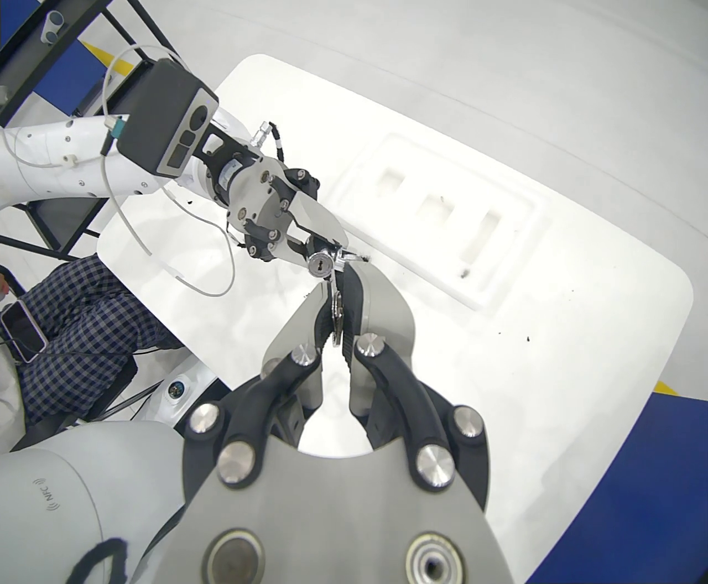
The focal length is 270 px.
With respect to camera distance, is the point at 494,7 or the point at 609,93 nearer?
the point at 609,93

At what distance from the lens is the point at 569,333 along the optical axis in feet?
1.29

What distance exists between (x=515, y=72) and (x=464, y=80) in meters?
0.24

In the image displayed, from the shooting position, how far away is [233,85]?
0.59 meters

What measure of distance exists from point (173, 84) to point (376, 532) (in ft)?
0.76

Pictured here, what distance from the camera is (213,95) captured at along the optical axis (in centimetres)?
17.5

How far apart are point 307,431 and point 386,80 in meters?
1.50

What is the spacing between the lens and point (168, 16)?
164.4cm

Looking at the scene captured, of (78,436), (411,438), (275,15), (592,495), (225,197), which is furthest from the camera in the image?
(275,15)

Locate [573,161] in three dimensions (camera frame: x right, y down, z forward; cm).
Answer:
(95.9, -50.5, 103.1)

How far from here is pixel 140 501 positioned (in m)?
0.29

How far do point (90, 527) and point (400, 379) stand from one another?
1.311 ft

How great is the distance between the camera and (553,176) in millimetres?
1033

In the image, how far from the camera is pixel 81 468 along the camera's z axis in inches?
10.84

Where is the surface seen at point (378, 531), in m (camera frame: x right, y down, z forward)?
(0.007, 0.049, 0.049)

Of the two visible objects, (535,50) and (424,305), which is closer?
(424,305)

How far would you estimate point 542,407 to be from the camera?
380 millimetres
